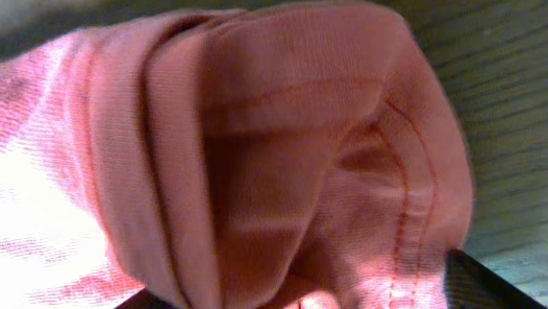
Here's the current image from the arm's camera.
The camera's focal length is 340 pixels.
How far is the red cloth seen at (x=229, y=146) from the tool's pointing line, up or down, in the wrist camera image? A rough figure will do. Tell me briefly. Nudge it 4 centimetres up.
How far left or right of the fingertips is the red cloth? A rough figure will do. Tell me briefly. It's 2 centimetres to the left.
